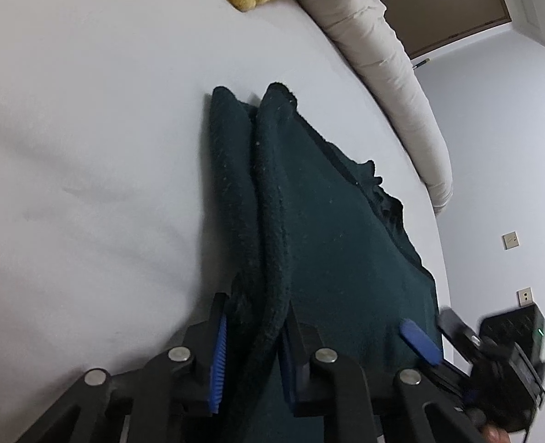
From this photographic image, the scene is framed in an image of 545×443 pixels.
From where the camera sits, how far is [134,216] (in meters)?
0.101

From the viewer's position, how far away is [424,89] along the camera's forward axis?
76.76 inches

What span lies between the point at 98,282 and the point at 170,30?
16.6 cm

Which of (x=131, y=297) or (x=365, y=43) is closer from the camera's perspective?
(x=131, y=297)

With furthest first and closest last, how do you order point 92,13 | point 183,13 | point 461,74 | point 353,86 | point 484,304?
point 461,74
point 484,304
point 353,86
point 183,13
point 92,13

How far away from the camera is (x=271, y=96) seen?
188mm

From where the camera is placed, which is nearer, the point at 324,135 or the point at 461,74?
the point at 324,135

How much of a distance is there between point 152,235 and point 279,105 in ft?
0.460

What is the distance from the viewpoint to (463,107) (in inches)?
62.79

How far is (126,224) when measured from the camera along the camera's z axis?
0.098 meters

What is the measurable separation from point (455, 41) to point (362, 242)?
2805 millimetres

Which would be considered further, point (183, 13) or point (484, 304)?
point (484, 304)

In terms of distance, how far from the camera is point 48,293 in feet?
0.220

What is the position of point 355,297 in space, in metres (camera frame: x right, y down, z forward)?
(0.061, 0.054, 0.193)

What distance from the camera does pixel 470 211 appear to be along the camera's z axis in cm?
132.1

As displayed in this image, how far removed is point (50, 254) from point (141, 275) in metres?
0.036

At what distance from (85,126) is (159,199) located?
0.046 m

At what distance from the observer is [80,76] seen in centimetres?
9.3

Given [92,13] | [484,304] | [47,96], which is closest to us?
[47,96]

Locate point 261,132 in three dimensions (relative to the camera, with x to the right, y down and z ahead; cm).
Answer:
(-0.6, -5.2, 15.8)

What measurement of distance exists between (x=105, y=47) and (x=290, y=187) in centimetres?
13.6

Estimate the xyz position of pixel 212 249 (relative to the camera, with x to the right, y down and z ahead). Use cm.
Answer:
(-2.8, 1.3, 12.8)

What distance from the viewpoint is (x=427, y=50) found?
1.967 meters
